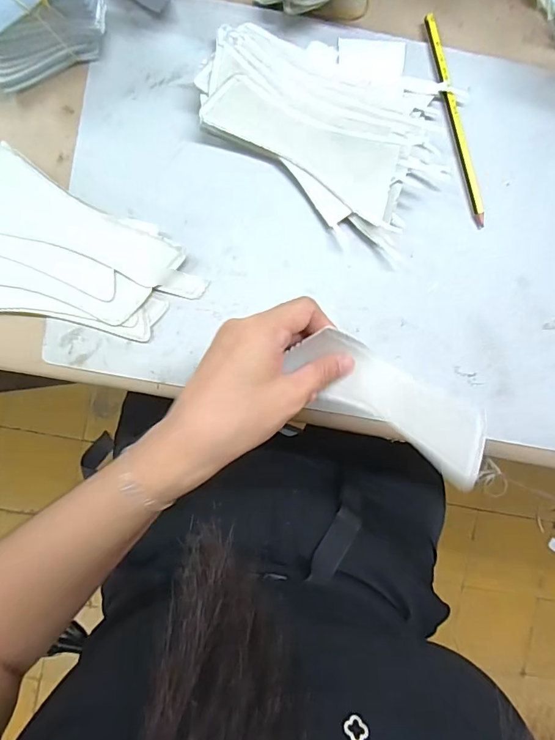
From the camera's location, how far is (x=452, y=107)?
0.362 meters

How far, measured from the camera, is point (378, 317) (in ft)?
1.230

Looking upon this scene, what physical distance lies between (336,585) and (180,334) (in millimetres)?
227

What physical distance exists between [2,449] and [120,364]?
3.126 feet

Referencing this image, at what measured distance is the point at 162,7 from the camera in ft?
1.121

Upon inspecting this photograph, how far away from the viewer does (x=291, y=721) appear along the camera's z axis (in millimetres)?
177

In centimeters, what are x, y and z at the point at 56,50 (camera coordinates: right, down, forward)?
(-16.2, -23.4, 33.8)

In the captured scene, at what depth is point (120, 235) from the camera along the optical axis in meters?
0.352

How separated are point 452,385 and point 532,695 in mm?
1220

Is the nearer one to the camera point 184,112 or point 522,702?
point 184,112

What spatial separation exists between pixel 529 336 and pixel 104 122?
380mm

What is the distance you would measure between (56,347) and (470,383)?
33.3 centimetres

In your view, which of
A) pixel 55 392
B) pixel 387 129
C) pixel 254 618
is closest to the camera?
pixel 254 618

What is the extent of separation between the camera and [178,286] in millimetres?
363

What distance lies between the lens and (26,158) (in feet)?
1.129

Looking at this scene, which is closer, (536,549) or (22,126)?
(22,126)

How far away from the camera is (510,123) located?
36.8 centimetres

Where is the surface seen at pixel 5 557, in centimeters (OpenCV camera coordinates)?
(-16.1, 11.1, 27.3)

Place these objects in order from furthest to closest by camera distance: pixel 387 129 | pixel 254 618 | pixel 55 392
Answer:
pixel 55 392 > pixel 387 129 > pixel 254 618

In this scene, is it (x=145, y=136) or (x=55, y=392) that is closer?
(x=145, y=136)

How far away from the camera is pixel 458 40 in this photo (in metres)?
0.369

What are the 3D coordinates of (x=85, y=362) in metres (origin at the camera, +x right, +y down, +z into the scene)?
(-0.153, -0.006, 0.366)

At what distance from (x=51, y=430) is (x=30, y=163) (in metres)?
0.939
